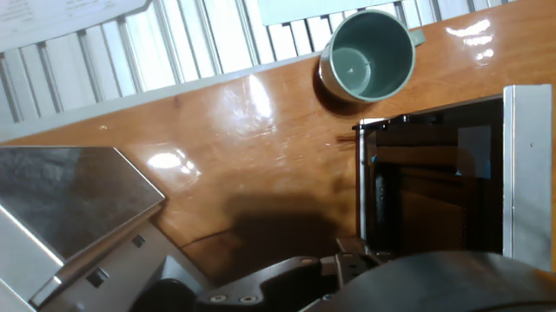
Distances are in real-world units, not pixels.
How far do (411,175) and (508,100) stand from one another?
12.3cm

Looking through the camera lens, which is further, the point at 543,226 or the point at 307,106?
the point at 307,106

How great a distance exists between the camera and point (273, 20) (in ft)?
1.502

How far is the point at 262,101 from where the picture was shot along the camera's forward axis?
45.9cm

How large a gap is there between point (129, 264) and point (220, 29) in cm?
27.5

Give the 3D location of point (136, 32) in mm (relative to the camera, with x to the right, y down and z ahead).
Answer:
(-165, -141, 443)

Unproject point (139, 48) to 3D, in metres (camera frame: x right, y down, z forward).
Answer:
(-0.162, -0.123, 0.444)

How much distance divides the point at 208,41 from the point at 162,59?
0.055 meters

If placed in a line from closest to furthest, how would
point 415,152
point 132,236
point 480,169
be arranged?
point 480,169 < point 415,152 < point 132,236

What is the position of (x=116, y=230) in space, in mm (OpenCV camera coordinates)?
(-112, 49, 265)

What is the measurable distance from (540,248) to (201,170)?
337mm

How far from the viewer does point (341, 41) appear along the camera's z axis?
43.5cm

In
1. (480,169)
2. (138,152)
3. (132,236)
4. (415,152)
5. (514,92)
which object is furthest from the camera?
(138,152)

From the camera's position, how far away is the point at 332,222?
0.472 metres

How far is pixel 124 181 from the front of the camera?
35.8cm

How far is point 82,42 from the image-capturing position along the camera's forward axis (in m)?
0.437

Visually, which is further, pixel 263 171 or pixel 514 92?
pixel 263 171

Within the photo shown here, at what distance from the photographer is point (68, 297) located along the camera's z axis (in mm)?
217

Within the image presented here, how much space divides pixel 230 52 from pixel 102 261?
10.64 inches

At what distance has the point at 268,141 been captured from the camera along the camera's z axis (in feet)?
1.513

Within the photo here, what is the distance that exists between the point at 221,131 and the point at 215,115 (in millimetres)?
20

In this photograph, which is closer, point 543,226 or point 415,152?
point 543,226

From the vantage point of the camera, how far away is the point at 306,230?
46.9 centimetres
